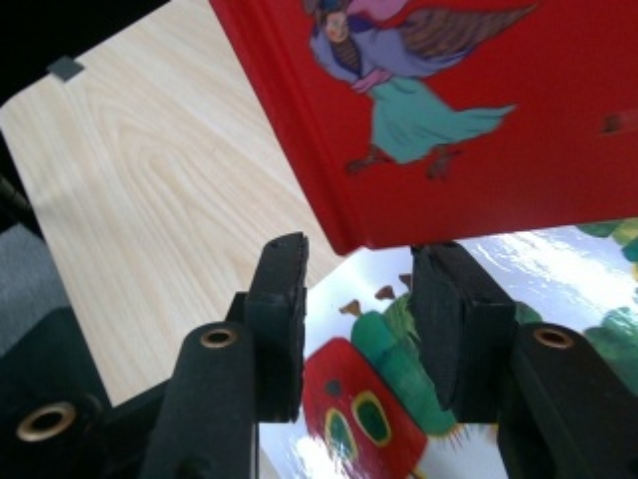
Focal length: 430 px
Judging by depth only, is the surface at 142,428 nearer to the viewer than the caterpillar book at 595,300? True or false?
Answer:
true
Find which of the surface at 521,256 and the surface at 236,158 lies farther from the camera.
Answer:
The surface at 236,158 is the farther one.
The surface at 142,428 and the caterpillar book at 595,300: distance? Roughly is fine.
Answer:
It's about 115 millimeters.
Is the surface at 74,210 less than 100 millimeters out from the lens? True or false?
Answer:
false
